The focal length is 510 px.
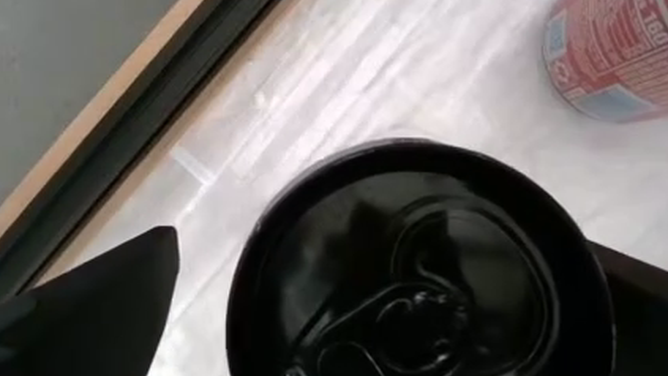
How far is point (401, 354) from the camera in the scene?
0.07 meters

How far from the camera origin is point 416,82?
22.9 cm

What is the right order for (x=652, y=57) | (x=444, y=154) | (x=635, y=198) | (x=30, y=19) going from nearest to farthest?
1. (x=444, y=154)
2. (x=652, y=57)
3. (x=635, y=198)
4. (x=30, y=19)

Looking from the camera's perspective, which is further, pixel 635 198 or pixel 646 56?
pixel 635 198

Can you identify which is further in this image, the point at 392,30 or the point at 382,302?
the point at 392,30

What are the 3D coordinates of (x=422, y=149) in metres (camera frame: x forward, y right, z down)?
(0.072, 0.012, -0.006)

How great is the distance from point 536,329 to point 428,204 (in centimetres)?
2.3

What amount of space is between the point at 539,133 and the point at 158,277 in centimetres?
18.5

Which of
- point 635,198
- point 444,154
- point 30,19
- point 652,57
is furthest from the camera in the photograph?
point 30,19

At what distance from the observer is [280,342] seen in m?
0.07

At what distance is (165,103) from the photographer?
0.723 feet

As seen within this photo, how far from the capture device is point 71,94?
107.8 centimetres

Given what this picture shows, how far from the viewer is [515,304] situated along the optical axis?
0.07 m

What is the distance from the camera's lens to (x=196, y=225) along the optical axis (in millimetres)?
232

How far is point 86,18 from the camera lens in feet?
3.53

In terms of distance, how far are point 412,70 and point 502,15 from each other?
0.05 m

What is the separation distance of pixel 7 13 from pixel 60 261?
44.27 inches

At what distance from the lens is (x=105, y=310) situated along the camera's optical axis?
75 mm

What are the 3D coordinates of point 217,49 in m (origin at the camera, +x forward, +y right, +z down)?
(0.220, -0.052, -0.061)

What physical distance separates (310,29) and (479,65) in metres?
0.08

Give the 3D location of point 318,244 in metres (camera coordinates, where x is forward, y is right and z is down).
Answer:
(0.075, -0.002, 0.008)

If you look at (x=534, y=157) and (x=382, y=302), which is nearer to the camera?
(x=382, y=302)

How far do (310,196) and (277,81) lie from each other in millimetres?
165
